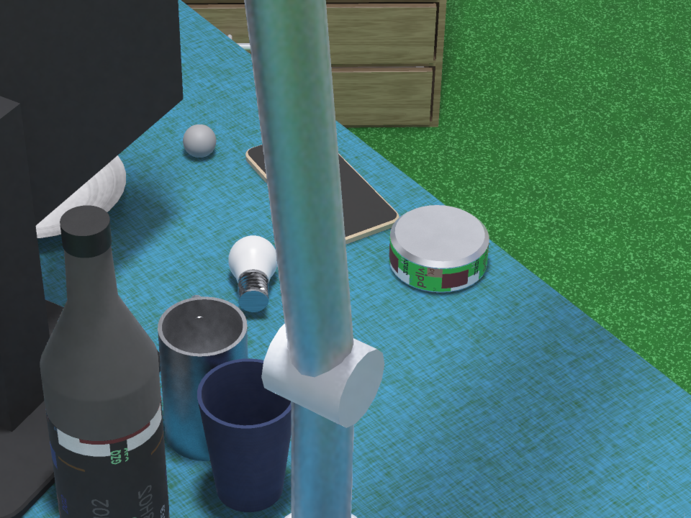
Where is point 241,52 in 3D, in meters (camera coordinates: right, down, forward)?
(-0.106, -0.210, 1.715)

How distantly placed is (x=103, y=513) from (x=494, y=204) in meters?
1.668

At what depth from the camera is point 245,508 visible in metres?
1.233

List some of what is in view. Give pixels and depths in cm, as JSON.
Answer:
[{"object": "bulb", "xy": [253, 270], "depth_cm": 139.8}, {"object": "mug", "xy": [188, 370], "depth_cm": 121.7}]

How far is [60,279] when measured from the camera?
1436mm

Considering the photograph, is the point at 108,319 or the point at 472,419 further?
the point at 472,419

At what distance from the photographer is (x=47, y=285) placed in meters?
1.430

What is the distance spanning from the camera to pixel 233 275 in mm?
1424

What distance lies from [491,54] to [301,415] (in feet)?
6.804

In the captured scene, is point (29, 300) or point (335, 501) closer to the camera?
point (335, 501)

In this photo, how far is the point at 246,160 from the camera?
1.569m

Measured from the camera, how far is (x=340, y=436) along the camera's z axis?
3.555ft

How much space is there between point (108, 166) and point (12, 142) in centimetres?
38.1

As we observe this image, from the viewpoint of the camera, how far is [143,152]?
1.580 m

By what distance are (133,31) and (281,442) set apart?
0.342 meters

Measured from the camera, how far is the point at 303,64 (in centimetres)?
86.4

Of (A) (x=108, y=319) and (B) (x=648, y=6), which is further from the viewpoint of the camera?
(B) (x=648, y=6)

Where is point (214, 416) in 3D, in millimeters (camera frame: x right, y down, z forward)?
(-91, 110, 1174)
